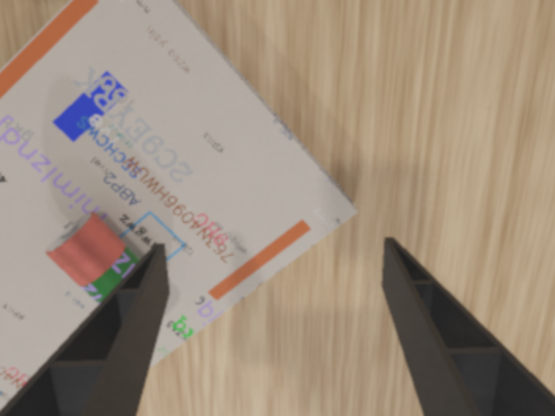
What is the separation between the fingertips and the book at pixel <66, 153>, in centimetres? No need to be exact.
12cm

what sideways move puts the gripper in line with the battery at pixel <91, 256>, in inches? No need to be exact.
3in left

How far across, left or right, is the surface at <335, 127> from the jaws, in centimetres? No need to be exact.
3cm right

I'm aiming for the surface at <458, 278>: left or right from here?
right

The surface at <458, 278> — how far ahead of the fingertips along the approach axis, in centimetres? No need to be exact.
10cm

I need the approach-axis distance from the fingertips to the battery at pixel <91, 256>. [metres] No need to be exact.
0.06m

